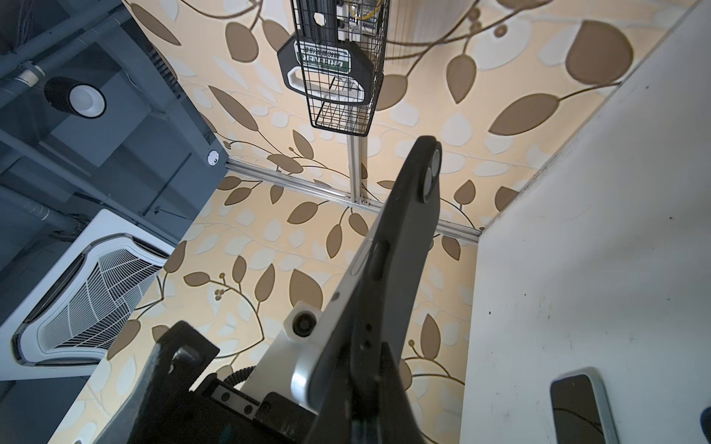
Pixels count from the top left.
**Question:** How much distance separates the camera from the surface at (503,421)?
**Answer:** Roughly 0.414 meters from the viewpoint.

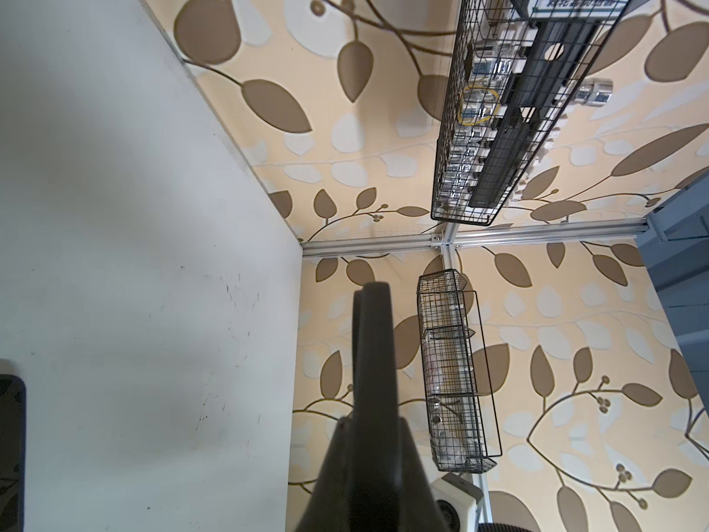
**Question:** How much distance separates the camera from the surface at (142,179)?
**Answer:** Roughly 0.313 meters from the viewpoint.

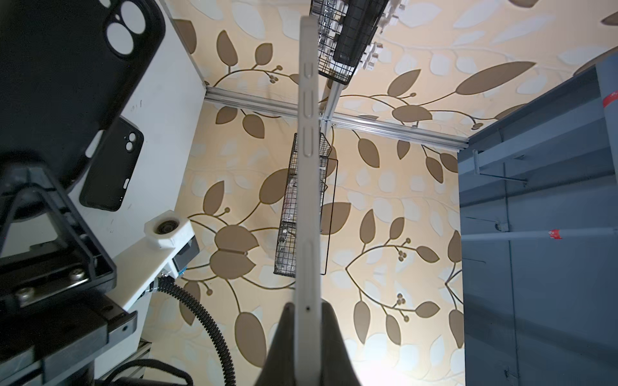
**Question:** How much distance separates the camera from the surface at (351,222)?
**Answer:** Roughly 0.718 meters from the viewpoint.

